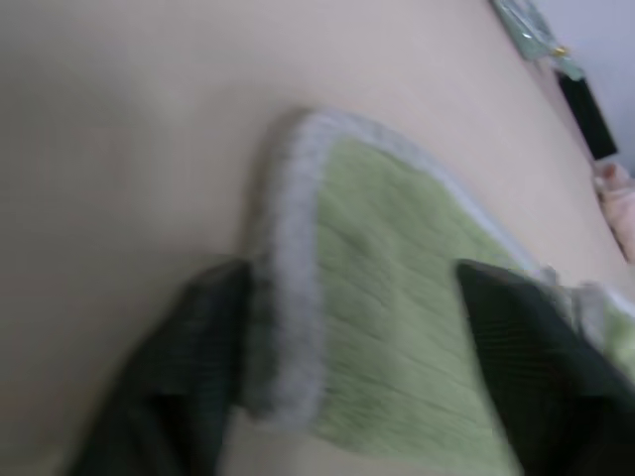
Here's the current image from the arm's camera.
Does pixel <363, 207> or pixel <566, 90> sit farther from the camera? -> pixel <566, 90>
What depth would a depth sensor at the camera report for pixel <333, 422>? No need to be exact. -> 9 centimeters
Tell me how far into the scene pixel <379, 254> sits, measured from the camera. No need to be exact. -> 12 centimeters
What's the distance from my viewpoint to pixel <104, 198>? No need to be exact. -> 8 centimeters
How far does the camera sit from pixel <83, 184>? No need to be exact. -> 8 centimeters
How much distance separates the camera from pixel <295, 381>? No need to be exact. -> 8 centimeters
